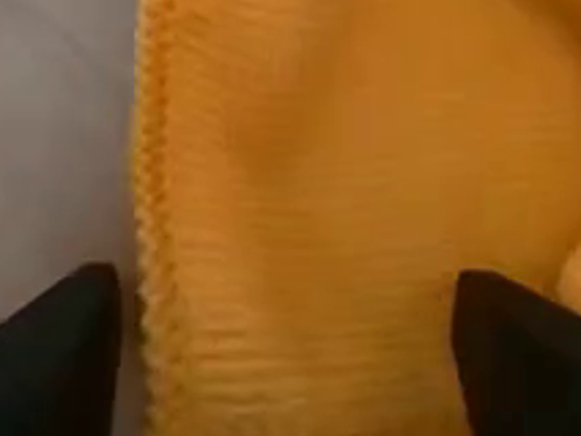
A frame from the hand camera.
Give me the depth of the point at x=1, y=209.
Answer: roughly 4.3 inches
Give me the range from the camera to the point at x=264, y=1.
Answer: roughly 4.0 inches
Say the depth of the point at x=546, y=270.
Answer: roughly 4.6 inches
